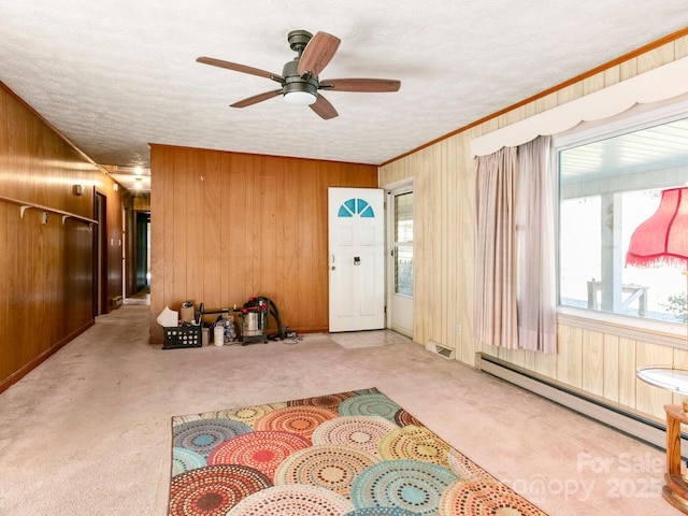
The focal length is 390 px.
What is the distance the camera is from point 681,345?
7.45ft

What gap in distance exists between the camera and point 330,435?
97.0 inches

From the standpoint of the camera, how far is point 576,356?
290 cm

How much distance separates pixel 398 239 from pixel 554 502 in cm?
411

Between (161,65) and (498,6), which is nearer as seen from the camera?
(498,6)

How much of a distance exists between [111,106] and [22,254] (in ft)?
5.14

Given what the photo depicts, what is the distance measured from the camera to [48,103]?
138 inches

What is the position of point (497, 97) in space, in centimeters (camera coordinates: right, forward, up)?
(128, 326, 134)

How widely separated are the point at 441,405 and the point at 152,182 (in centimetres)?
415

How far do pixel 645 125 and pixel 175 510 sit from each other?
11.3ft

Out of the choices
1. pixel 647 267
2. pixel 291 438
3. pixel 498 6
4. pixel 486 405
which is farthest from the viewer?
pixel 486 405

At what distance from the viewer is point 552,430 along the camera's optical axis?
8.32ft

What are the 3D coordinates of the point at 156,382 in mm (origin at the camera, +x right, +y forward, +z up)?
(-1668, 3475, -1104)

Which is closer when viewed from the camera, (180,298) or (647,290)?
(647,290)

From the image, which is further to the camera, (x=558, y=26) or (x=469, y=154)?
(x=469, y=154)

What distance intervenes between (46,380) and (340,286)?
3.40m

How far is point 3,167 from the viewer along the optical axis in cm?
319

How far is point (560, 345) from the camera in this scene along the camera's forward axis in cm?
302

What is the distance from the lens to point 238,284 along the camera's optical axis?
521cm

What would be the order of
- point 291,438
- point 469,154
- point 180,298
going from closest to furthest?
point 291,438, point 469,154, point 180,298

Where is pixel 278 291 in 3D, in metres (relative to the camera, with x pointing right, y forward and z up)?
(-0.90, 5.42, -0.47)

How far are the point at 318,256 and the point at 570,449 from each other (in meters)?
3.89

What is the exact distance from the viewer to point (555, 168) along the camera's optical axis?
311 centimetres
